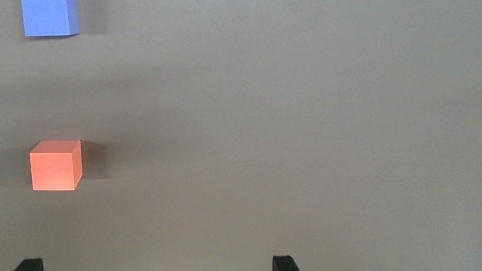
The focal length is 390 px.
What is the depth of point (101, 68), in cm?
59.1
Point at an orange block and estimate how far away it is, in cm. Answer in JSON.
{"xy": [56, 165], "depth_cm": 56.7}
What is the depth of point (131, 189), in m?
0.65
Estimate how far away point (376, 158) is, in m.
0.65
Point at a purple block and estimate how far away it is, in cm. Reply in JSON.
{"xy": [48, 12], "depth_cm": 50.6}
